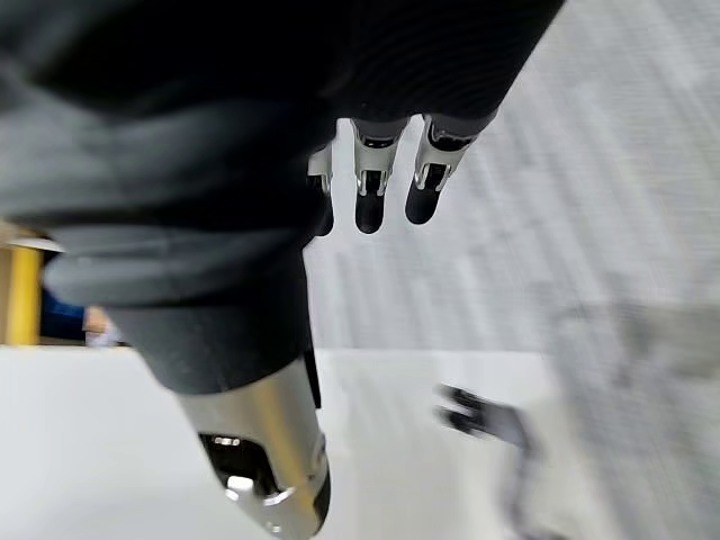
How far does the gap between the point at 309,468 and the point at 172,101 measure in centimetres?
8.2

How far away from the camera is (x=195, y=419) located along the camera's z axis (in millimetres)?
69

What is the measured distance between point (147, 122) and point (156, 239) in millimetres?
17

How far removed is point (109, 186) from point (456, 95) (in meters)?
0.062

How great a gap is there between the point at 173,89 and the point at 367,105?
1.43 inches

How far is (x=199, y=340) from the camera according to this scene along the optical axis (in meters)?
0.059

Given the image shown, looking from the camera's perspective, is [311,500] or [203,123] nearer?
[203,123]

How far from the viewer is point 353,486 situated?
23.0 cm

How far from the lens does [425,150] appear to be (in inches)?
4.80

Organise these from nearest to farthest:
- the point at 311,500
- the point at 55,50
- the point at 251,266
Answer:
the point at 55,50, the point at 251,266, the point at 311,500

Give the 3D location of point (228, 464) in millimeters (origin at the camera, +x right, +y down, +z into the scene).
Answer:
(-27, 40, 75)

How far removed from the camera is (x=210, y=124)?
44mm

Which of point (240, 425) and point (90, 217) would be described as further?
point (240, 425)

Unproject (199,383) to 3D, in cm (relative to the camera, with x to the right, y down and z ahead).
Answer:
(-2.8, 1.9, 6.4)

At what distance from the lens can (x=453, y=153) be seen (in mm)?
120

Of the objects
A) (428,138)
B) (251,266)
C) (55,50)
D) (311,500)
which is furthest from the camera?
(428,138)

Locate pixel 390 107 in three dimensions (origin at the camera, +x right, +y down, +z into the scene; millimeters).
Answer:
(8, -35, 67)

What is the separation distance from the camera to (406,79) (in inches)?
2.37

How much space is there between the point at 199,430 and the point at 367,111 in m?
0.074

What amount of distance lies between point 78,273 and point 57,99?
0.083ft

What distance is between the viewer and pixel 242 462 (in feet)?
0.244

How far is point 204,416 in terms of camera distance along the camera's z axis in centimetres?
6.8

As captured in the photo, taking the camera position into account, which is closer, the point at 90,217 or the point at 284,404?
the point at 90,217
